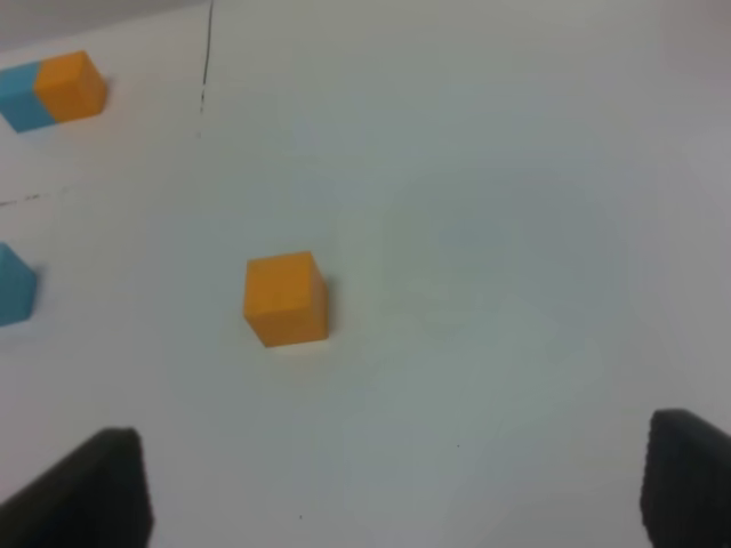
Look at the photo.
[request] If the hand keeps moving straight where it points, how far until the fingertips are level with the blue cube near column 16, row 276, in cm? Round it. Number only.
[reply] 28
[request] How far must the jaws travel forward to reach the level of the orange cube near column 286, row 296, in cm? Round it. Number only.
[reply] 22
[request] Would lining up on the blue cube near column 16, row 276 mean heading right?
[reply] No
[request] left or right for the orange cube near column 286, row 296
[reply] left
